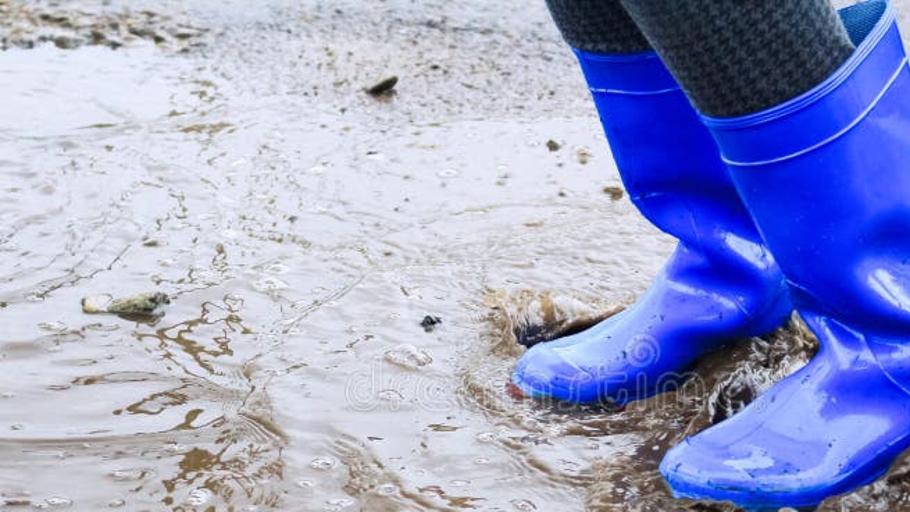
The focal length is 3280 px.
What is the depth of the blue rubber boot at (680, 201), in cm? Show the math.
Endpoints: (642, 53), (642, 398)
Actual size ~ 28.9 cm
Size in pixels = 398 - 53 = 345 px
Distance = focal length * actual size / size in pixels = 3280 * 28.9 / 345 = 274.8 cm
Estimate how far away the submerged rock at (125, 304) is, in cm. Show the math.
Endpoints: (81, 309), (169, 302)
Actual size ~ 7.9 cm
Size in pixels = sqrt((169 - 81)**2 + (309 - 302)**2) = 88 px
Distance = focal length * actual size / size in pixels = 3280 * 7.9 / 88 = 294.5 cm
